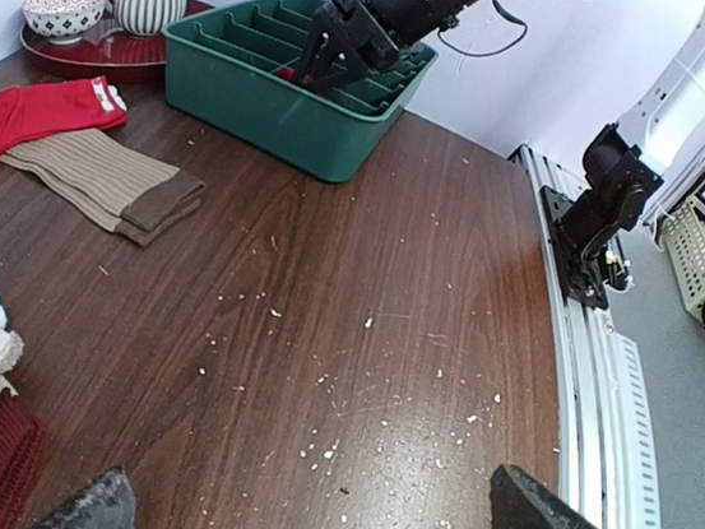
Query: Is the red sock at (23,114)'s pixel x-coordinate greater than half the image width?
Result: no
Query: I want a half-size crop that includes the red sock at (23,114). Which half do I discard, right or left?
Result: right
